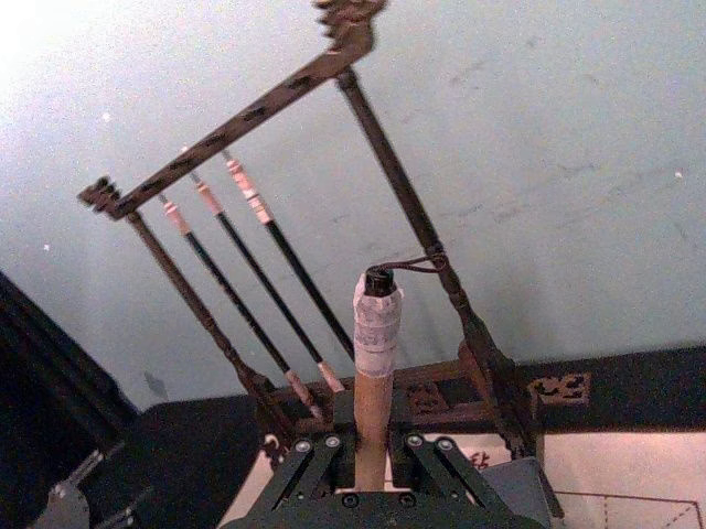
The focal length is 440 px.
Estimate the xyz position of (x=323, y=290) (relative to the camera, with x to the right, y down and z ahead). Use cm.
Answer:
(-3.2, 3.1, 52.5)

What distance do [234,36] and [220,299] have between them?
356mm

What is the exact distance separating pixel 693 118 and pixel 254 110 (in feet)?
0.956

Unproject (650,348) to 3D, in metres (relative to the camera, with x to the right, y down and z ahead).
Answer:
(0.272, 0.076, 0.391)

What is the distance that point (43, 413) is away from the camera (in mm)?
895

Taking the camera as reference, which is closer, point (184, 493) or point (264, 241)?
point (264, 241)

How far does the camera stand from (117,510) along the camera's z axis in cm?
41.3

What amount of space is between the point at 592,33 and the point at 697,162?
0.117m

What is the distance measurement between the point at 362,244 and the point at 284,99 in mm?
212

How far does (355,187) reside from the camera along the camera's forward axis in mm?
427

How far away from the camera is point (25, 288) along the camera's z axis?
2.872 ft

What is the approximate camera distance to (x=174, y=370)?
2.653ft

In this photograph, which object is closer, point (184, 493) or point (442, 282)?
point (442, 282)

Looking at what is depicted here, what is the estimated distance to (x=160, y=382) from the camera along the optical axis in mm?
867

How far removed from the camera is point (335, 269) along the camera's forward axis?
19.65 inches

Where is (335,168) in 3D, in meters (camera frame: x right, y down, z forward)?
(-0.014, -0.095, 0.425)

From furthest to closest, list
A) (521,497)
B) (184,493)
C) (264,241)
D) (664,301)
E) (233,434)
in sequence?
(233,434), (184,493), (264,241), (664,301), (521,497)

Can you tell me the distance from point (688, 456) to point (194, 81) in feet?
1.709

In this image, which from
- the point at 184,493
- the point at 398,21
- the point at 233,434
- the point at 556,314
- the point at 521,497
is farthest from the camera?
the point at 233,434

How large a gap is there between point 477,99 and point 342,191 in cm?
15.6

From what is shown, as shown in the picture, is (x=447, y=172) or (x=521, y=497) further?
(x=447, y=172)

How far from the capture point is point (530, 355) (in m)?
0.452

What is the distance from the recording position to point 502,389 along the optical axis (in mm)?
319
